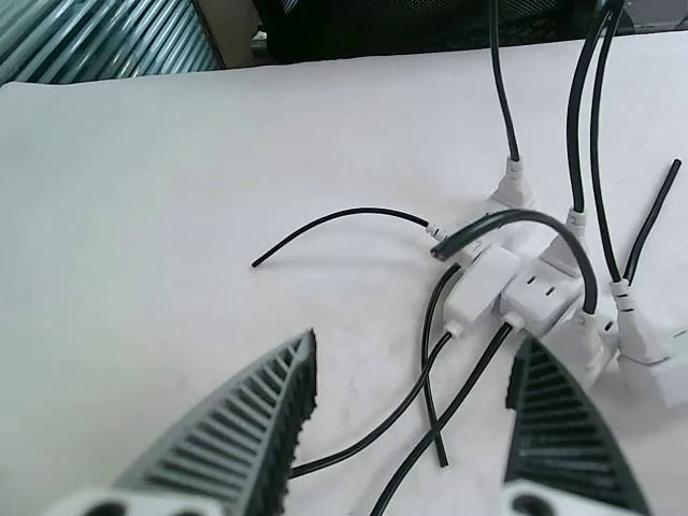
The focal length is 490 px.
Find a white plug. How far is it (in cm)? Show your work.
Position in the image: (478, 285)
Edges: (446, 330), (507, 251)
Span in pixels = √((507 - 446)² + (330 - 251)²) = 100 px
Physical span ≈ 5.3 cm
Distance from the camera = focal length × physical span / span in pixels = 490 × 5.3 / 100 = 26.0 cm
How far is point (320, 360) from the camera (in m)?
0.252
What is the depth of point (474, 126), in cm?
32.4
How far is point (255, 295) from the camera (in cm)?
28.2
